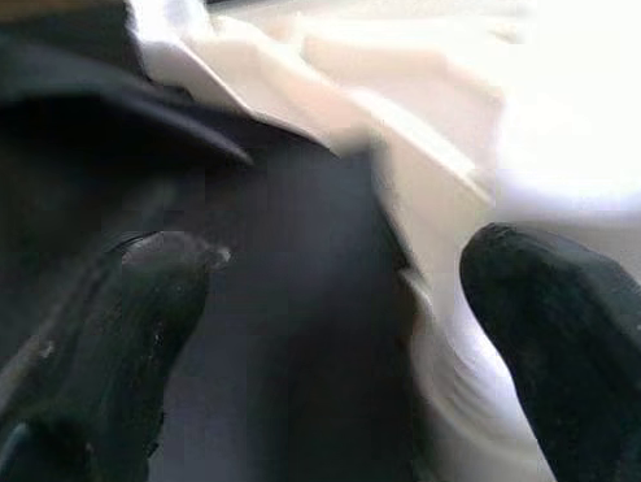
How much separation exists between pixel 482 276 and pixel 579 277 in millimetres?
24

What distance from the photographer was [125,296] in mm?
71

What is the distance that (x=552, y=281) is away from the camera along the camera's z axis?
7.6 cm

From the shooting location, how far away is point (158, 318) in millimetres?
77

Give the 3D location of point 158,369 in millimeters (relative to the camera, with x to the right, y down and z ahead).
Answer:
(-23, 19, 76)

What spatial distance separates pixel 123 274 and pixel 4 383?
2.1 centimetres

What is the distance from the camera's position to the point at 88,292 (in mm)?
68

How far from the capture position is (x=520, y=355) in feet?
0.276

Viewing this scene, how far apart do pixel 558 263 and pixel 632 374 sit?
0.017 m

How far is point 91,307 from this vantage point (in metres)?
0.066

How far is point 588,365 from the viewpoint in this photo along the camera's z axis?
69mm

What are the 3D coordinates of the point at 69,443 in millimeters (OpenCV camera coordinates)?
(-27, 22, 57)

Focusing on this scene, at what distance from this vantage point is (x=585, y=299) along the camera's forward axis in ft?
0.231

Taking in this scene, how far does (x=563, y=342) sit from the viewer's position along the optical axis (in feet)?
0.242

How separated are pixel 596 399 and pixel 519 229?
32mm

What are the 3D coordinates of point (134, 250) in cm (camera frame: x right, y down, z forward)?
(-2.9, 0.1, 8.2)
